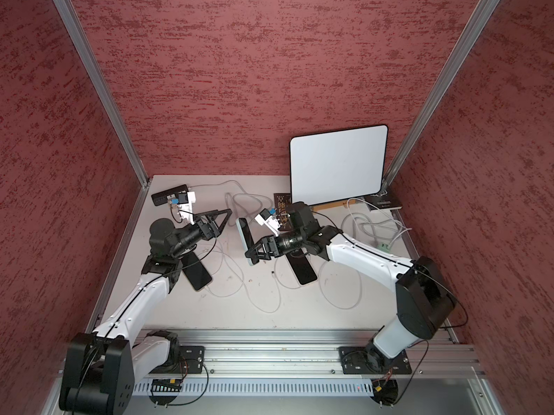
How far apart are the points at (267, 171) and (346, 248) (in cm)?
72.3
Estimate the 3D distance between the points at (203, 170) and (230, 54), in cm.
55.0
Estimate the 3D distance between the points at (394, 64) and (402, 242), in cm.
66.1
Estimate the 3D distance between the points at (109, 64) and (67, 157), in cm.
35.8
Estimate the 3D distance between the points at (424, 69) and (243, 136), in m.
0.69
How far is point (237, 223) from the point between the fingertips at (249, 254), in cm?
10.5
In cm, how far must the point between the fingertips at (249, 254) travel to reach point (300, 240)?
16.7
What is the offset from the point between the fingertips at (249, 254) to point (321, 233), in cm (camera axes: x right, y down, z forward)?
18.4, -7.8, -12.9
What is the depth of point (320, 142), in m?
0.95
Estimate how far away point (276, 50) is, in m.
0.82
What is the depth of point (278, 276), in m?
0.93
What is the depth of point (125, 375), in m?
0.41
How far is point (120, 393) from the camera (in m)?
0.41
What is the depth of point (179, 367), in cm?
73.4
